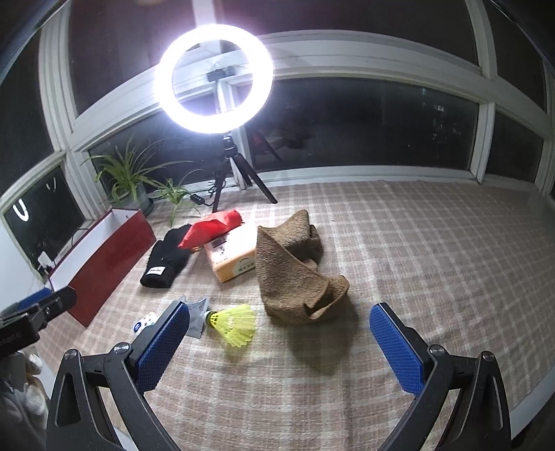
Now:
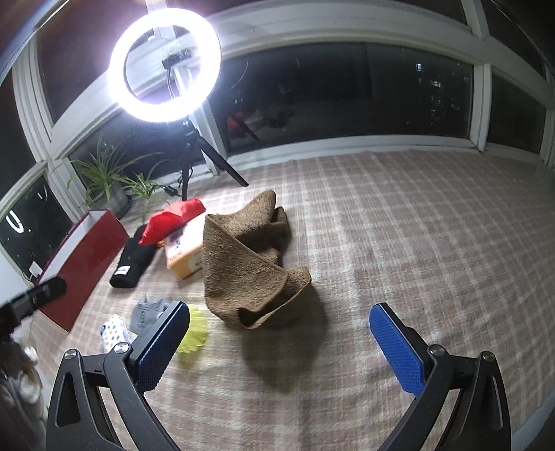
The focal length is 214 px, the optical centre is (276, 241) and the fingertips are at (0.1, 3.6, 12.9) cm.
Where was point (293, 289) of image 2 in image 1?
[333, 292]
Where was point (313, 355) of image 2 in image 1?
[348, 344]
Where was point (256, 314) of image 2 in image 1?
[311, 309]
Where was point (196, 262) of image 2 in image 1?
[240, 267]
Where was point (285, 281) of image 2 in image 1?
[326, 286]
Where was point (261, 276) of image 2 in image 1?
[307, 281]
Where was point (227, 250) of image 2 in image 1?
[279, 258]
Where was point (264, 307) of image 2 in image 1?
[315, 305]
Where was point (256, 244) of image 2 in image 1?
[298, 254]
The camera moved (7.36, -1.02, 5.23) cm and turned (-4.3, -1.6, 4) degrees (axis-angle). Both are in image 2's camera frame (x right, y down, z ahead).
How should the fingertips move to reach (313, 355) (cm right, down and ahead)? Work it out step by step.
Same point in image 1: (348, 344)
Lens distortion: too large to triangulate
Estimated depth ≈ 20.5 cm
Right of the camera ≈ 3.9 cm
Down from the camera ≈ 12.3 cm
Offset = (right, down, depth) - fingertips = (3.9, 12.3, 20.5) - (0.1, 3.6, 12.9) = (3.8, 8.7, 7.6) cm
Between the fingers? no
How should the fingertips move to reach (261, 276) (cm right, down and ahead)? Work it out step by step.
Same point in image 1: (307, 281)
Lens distortion: small
Corrected for the turn = (307, 281) rotated by (4.3, 1.6, -4) degrees = (315, 262)
Shift in x = 315 - 261 = 54 px
Pixels from centre = 315 - 276 = 39 px
Depth = (focal length × move right - pixels from centre × move ahead) / shift = (214 × 7.36 - 39 × 5.23) / 54 = (1575.04 - 203.97) / 54 = 1371.07 / 54 = 25.4 cm
Right of the camera = (x - centre x) × depth / focal length = (261 - 276) × 25.4 / 214 = -1.8 cm
Down from the camera = (y - centre y) × depth / focal length = (276 - 241) × 25.4 / 214 = 4.2 cm
Offset = (right, down, depth) - fingertips = (-1.8, 4.2, 25.4) - (0.1, 3.6, 12.9) = (-1.9, 0.6, 12.5) cm
Between the fingers? no
